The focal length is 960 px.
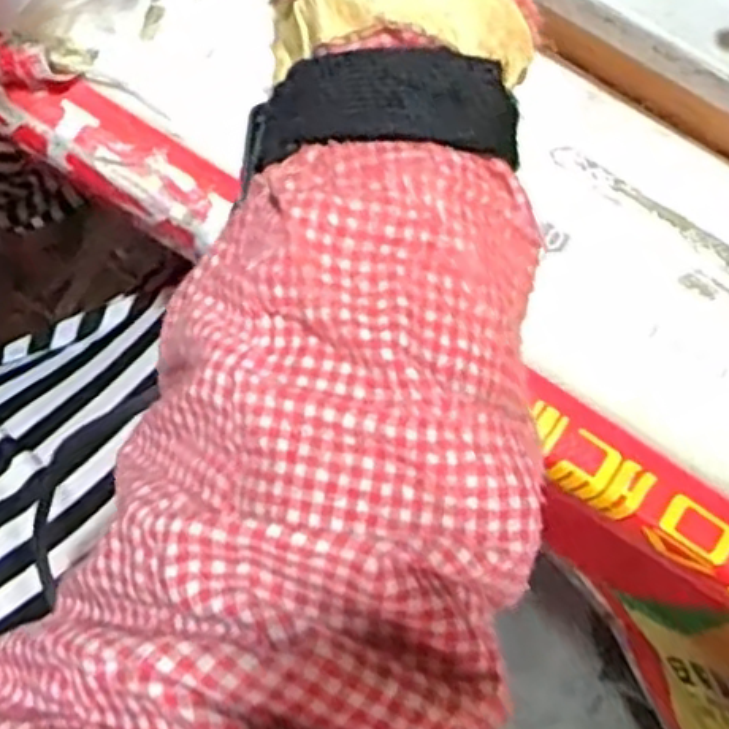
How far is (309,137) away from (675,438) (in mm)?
199

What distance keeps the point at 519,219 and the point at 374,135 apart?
4.0 centimetres

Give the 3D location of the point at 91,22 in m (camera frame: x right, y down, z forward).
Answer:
(-0.101, -0.127, 0.347)

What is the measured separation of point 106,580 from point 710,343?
9.81 inches

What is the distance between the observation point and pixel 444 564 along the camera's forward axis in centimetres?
18.6

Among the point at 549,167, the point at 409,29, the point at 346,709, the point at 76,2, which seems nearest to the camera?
the point at 346,709

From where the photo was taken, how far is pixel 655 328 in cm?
36.2

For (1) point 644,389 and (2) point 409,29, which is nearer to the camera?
(2) point 409,29

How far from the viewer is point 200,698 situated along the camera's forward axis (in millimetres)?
172

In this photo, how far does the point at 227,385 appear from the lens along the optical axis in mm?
205

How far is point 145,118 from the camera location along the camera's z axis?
35.6 cm

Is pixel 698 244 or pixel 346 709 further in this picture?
pixel 698 244

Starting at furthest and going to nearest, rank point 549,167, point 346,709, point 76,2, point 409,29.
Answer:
point 549,167 → point 76,2 → point 409,29 → point 346,709

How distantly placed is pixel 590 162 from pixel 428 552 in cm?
23.6

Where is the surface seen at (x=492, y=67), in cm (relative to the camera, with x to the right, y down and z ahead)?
(2.9, -6.9, 21.6)

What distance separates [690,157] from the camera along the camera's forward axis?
1.244 feet

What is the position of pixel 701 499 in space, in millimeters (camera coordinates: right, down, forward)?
(121, 48, 350)

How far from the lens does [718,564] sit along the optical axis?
347mm

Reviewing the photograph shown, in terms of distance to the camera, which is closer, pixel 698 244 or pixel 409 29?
pixel 409 29

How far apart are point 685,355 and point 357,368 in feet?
0.663

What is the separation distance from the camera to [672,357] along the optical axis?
0.359 m

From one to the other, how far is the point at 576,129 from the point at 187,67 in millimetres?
154

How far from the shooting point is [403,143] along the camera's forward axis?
0.214 metres
